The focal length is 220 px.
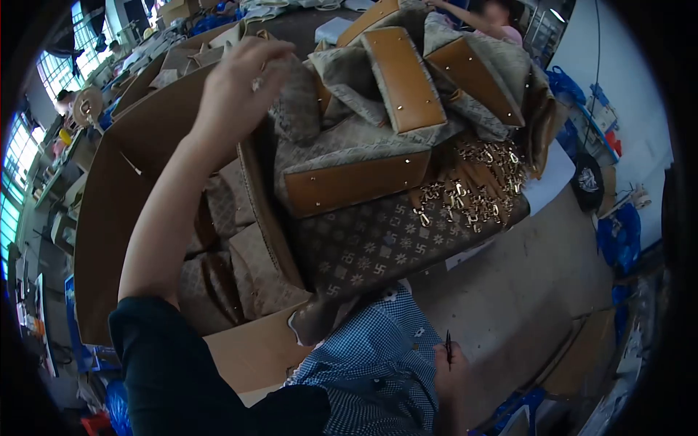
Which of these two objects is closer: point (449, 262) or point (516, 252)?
point (449, 262)

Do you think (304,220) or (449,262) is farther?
(449,262)

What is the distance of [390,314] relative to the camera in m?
0.49

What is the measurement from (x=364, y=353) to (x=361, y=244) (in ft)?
0.87

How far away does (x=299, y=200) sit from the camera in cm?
41.6

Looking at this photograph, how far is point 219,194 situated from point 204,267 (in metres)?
0.39

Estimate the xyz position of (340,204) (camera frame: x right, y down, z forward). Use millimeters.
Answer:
(0, -26, 447)

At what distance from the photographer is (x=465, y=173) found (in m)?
0.48

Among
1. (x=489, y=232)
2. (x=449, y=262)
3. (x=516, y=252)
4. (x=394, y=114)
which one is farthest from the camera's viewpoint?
(x=516, y=252)

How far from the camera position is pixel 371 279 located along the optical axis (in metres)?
0.40

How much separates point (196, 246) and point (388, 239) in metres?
0.75

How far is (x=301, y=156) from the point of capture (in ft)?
1.59

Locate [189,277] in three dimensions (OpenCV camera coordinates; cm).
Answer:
(-56.2, 22.3, 66.9)

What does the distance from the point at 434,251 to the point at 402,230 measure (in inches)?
3.16

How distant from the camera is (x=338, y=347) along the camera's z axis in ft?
1.48

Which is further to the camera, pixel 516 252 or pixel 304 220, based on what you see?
pixel 516 252

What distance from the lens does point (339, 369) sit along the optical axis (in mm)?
410

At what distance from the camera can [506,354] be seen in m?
0.89

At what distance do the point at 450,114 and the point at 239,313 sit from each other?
0.91m

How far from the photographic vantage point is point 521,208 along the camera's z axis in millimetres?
504

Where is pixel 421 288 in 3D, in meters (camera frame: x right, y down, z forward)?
(0.451, 0.394, 1.146)

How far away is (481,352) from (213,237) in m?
1.53

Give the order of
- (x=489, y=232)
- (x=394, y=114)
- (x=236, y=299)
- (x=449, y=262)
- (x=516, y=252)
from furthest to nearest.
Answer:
(x=516, y=252)
(x=449, y=262)
(x=236, y=299)
(x=489, y=232)
(x=394, y=114)
